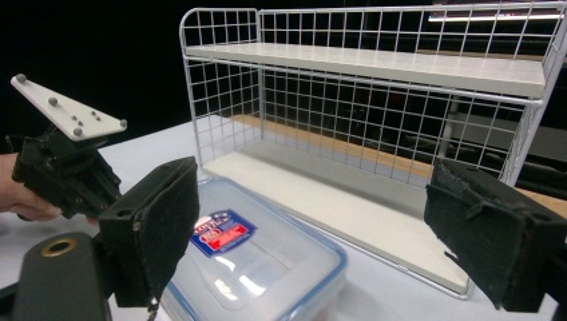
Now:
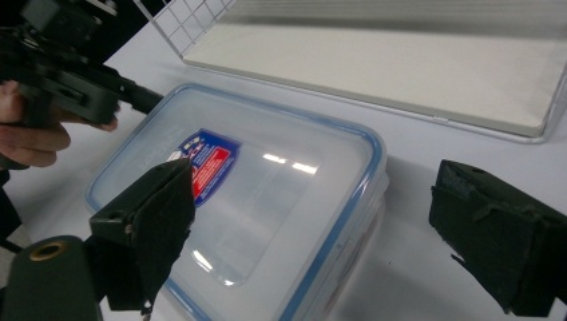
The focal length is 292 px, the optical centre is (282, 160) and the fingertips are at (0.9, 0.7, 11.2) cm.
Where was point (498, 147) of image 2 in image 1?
[439, 296]
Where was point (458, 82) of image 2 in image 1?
[414, 245]
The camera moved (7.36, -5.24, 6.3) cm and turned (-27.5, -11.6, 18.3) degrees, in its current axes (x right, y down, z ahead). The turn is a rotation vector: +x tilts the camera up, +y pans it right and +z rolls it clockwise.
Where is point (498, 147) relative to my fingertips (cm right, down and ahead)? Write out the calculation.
Match in image 1: (439, 296)
Lens distortion: small
With the camera's turn undone = (439, 296) rotated by (27.5, 11.6, -18.3) degrees = (528, 88)
Disparity in y = 88 − 147 = -59 px
Pixels from centre = 88 − 160 = -72 px
Depth = (focal length × move down − pixels from centre × move ahead) / disparity = (292 × (-5.24) − (-72) × 6.3) / (-59) = (-1530.08 − (-453.6)) / (-59) = -1076.48 / (-59) = 18.2 cm
Right of the camera = (x − centre x) × depth / focal length = (498 − 282) × 18.2 / 292 = 13.5 cm
Down from the camera = (y − centre y) × depth / focal length = (147 − 160) × 18.2 / 292 = -0.8 cm
From the fingertips = (right, down, depth) − fingertips = (13.5, -0.8, 18.2) − (0.9, 0.7, 11.2) = (12.6, -1.5, 7.0) cm
If I closed now, would that point be between the fingertips? no
